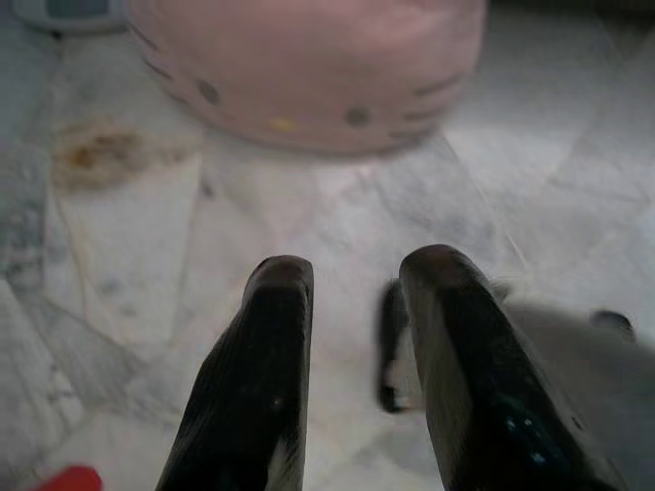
If I'm looking through this camera, how far away is pixel (192, 343) (cm)? Digits only.
64.3
In this picture, how far from the camera is pixel (149, 248) (cm)? Digits only.
65.1
Report the depth value at pixel (145, 187). Use cm. Digits only.
65.5
Please report the distance between the lens and pixel (268, 33). Use cm. Digits only.
41.3
How far are pixel (192, 343) and pixel (268, 33) from each other (cm)? Digits only.
45.6
How far do you reckon pixel (77, 398) is from pixel (638, 235) (cm)? Digits only.
89.9
What depth does the camera see pixel (638, 235) at (cm)? Digits only.
61.7
